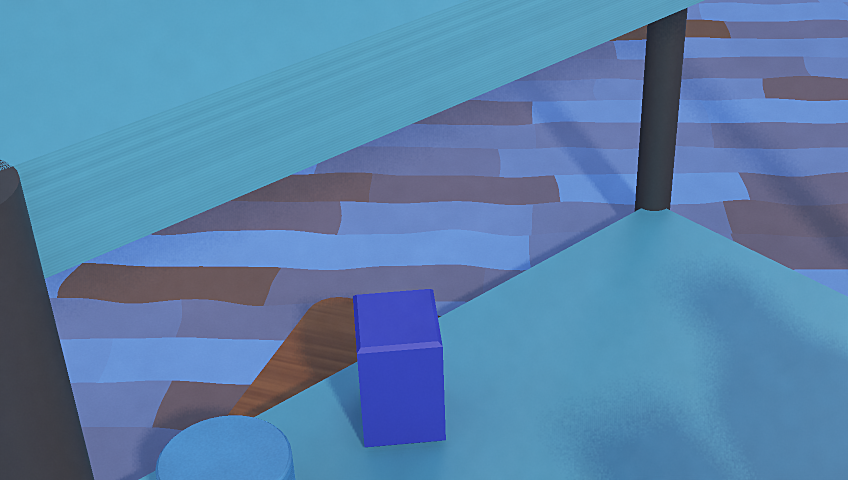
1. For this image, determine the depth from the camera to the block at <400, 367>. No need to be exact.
That's 40 centimetres.
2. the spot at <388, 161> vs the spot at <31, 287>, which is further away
The spot at <388, 161> is the farther one.
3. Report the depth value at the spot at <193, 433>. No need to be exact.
The camera is 40 centimetres from the spot at <193, 433>.
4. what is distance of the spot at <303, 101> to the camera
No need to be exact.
Roughly 16 centimetres from the viewpoint.
